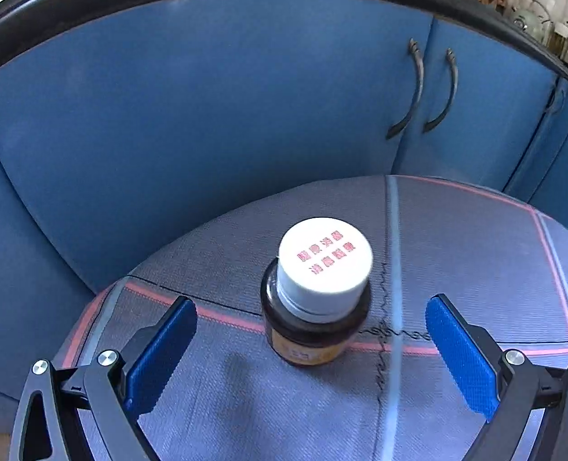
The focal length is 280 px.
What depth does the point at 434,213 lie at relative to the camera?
0.199 meters

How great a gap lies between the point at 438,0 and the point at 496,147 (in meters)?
0.445

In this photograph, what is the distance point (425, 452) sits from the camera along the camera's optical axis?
3.69 inches

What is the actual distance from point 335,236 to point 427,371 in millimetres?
99

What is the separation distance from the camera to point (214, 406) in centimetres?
11.4

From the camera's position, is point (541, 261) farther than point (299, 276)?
Yes

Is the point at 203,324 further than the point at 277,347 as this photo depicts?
Yes

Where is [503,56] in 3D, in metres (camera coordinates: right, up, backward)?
(0.323, 0.264, -0.260)

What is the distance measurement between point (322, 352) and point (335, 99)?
0.192 meters

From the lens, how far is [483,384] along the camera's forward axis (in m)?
0.057

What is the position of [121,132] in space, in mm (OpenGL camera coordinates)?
(-106, 61, -151)

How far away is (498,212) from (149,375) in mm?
279

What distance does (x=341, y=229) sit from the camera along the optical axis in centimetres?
9.7

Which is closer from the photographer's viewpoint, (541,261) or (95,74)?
(95,74)

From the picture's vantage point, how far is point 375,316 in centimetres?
14.7

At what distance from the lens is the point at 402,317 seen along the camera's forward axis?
0.478 ft

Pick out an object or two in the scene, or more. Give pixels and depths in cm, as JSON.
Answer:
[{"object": "blue-grey checked cloth", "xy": [266, 431], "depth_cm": 10.7}, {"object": "white cap", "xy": [317, 295], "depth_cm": 8.4}]

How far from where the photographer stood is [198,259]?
169 millimetres
